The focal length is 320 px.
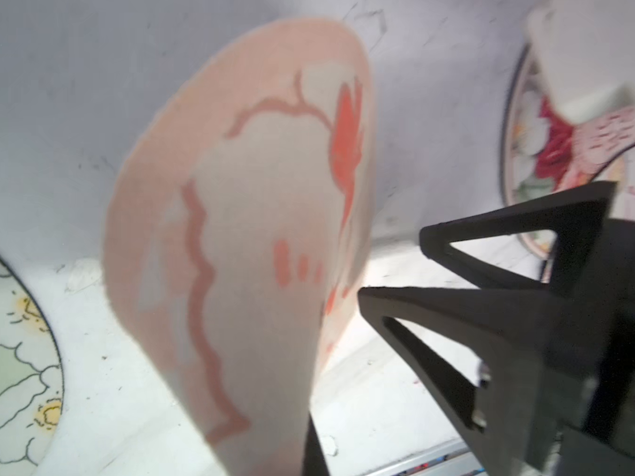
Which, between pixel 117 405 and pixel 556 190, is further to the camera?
pixel 556 190

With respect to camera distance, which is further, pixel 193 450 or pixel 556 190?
pixel 556 190

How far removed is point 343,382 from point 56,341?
15.8 centimetres

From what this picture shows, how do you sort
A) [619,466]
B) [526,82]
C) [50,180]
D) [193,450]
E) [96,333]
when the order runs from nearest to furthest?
[619,466], [50,180], [96,333], [193,450], [526,82]

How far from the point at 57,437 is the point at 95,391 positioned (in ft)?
0.095

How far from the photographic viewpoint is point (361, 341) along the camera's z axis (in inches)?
7.81

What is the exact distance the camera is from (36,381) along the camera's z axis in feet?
0.438

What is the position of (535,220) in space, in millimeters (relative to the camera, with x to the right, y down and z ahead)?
(96, -7, 150)

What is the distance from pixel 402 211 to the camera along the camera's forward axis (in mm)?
186

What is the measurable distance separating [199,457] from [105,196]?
0.482ft

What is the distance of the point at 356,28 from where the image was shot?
0.497ft

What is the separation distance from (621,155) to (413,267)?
172 mm

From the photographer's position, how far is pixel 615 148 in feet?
0.776

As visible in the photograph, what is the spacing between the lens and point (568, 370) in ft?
0.274

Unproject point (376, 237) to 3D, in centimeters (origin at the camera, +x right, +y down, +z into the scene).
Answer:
(3.2, 0.0, 18.4)

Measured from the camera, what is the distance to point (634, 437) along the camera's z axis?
7.6 centimetres

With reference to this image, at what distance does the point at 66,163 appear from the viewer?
120 millimetres

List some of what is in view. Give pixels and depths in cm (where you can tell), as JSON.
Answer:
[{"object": "red flower coaster", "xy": [535, 133], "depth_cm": 20.6}, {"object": "pink coaster", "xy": [233, 260]}]
